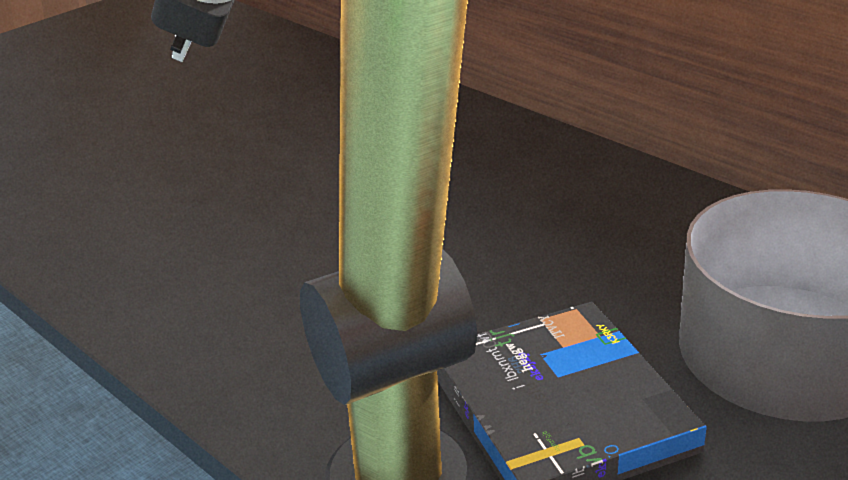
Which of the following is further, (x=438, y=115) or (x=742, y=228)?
(x=742, y=228)

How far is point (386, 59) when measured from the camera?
0.48 meters

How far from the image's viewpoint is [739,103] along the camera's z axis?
113.5 centimetres

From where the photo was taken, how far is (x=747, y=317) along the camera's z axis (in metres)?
0.75

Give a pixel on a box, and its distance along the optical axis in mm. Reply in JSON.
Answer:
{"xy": [569, 401], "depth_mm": 770}

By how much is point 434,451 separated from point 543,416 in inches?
4.32

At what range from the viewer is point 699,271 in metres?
0.78

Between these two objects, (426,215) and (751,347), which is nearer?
(426,215)

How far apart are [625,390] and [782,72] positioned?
464mm

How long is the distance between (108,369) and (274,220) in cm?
24.0

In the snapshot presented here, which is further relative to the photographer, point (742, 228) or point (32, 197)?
point (32, 197)

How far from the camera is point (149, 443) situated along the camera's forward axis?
174.7 cm

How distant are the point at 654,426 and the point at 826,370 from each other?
12.7 centimetres

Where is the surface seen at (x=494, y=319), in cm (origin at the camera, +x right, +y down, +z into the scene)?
(5.8, 6.6, 89.6)

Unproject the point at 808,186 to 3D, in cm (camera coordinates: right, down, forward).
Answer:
(39.7, -5.5, 111.8)

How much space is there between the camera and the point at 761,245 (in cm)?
89.1

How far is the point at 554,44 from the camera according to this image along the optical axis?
50.58 inches

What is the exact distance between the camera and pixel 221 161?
1.14 m
